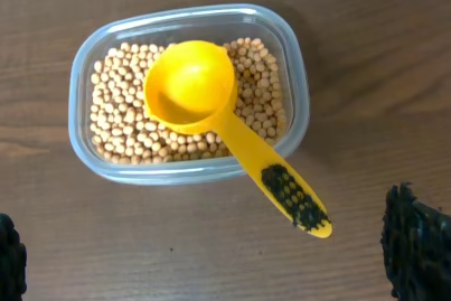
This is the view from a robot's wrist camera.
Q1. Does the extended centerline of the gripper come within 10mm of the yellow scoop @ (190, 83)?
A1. No.

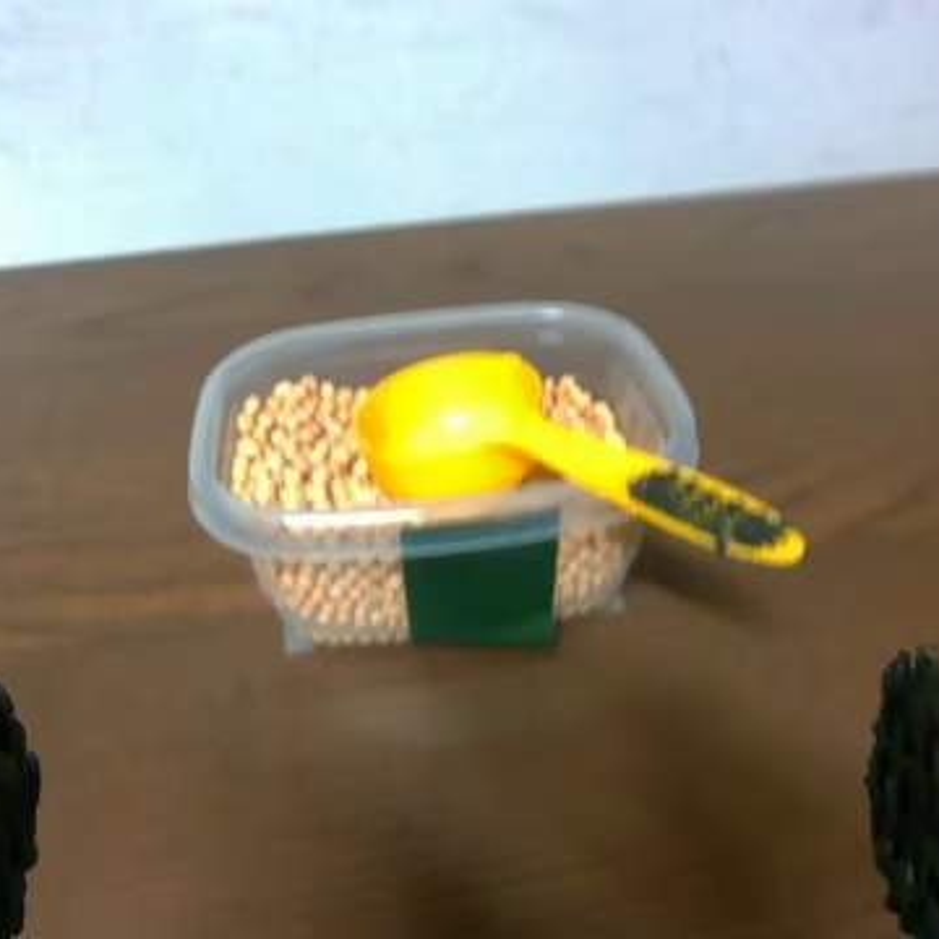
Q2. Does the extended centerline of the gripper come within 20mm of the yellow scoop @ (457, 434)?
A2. No.

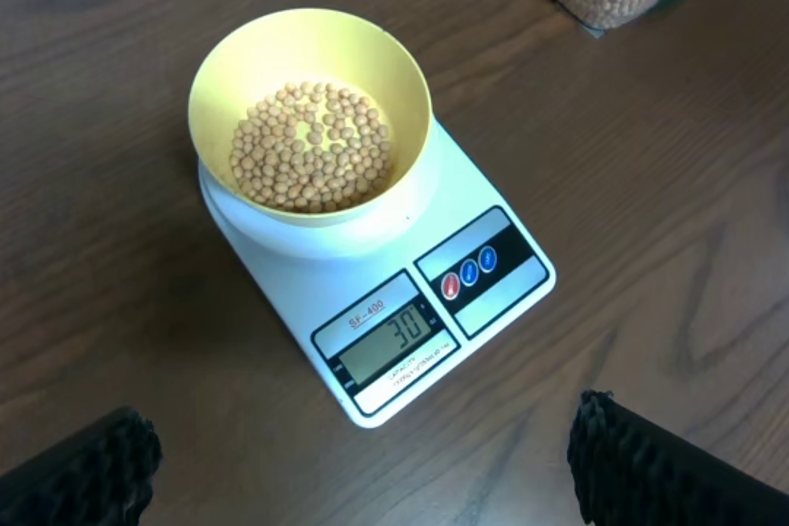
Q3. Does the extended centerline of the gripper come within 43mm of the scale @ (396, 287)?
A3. No.

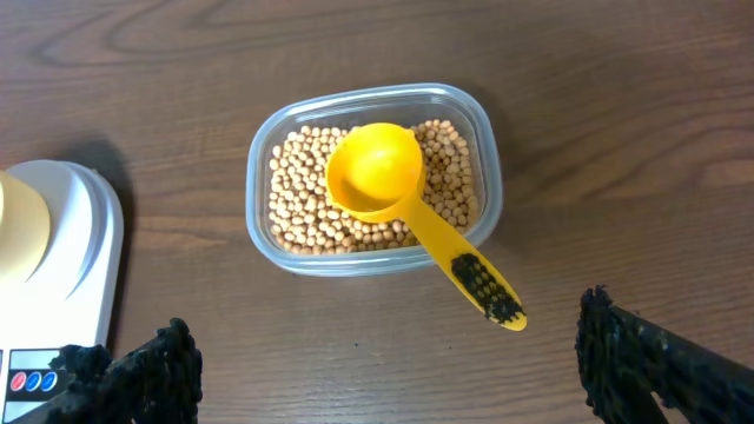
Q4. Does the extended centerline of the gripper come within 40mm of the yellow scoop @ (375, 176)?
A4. Yes.

